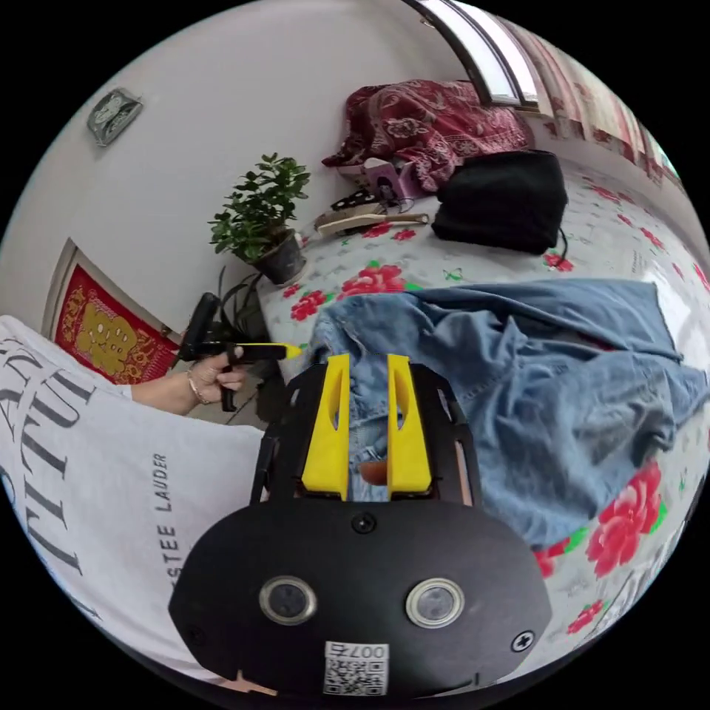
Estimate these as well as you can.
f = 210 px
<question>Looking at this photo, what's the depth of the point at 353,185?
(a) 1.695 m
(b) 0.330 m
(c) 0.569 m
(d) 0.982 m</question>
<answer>d</answer>
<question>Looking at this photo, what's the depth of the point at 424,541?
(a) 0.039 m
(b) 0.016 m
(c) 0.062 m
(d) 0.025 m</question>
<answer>a</answer>
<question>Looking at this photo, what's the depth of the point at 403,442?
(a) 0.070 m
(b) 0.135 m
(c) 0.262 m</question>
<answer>a</answer>
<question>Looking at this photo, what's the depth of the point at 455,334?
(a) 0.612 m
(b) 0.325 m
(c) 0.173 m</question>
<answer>b</answer>
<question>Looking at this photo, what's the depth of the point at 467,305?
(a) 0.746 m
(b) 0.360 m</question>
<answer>b</answer>
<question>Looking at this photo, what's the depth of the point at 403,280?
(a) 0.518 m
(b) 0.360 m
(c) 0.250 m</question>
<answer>a</answer>
